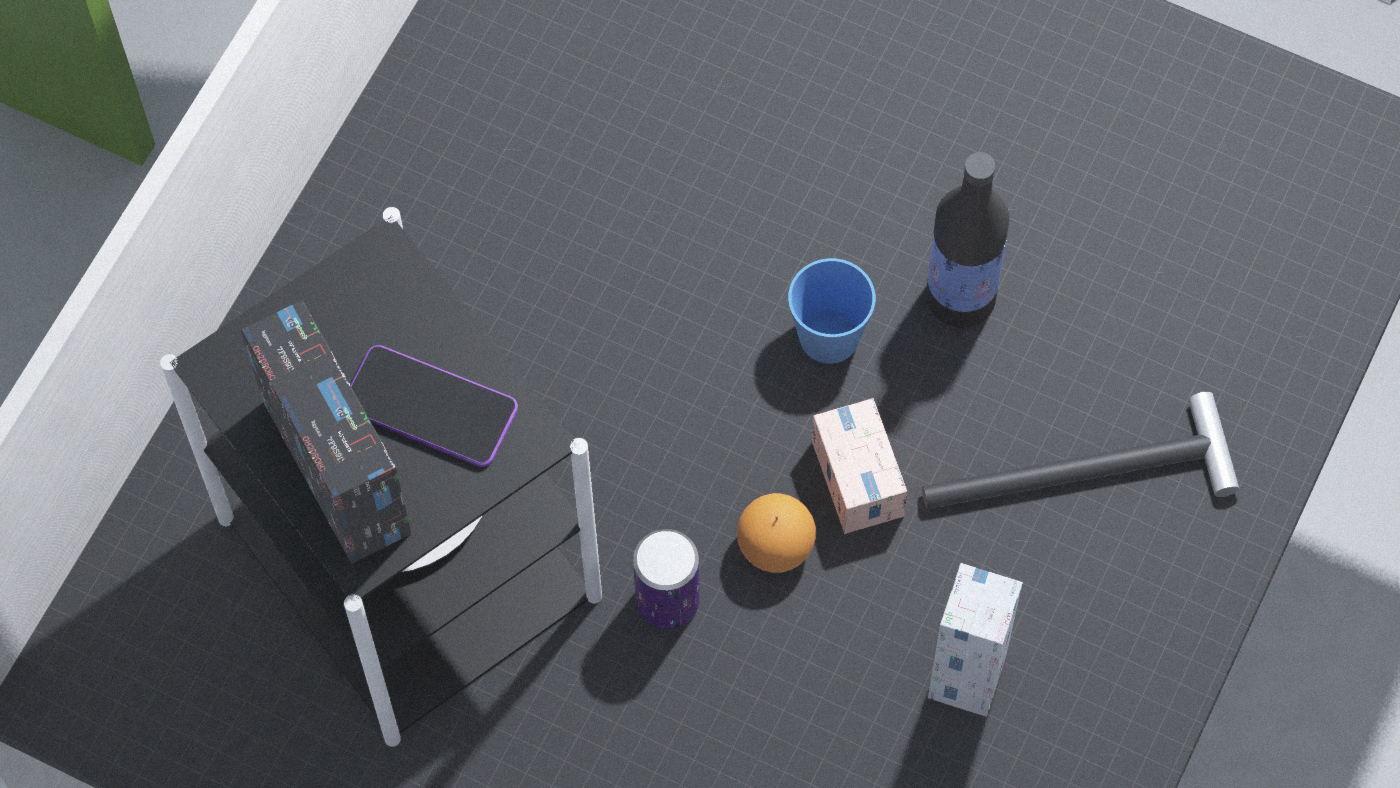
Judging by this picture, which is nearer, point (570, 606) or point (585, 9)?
point (570, 606)

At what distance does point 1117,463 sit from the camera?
3529 millimetres

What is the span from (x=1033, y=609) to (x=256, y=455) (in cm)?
85.3

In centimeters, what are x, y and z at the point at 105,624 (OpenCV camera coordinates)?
(-61.6, 23.9, 349.0)

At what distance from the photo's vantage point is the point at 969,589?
3.265 metres

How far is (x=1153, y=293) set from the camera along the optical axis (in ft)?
11.926

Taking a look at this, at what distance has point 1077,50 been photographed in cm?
375.7

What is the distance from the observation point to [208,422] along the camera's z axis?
3.582 meters

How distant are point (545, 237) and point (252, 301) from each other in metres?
0.324

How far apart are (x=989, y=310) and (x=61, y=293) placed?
154.9 centimetres

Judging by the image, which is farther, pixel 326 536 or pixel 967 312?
pixel 967 312

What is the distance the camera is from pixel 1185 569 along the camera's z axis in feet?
11.502

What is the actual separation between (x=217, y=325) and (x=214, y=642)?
0.359 m

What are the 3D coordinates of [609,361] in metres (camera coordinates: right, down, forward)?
(-0.097, -0.035, 3.607)

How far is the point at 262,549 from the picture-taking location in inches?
138.44

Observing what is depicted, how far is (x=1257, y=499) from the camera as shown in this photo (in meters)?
3.537

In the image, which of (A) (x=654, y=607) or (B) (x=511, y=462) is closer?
(B) (x=511, y=462)
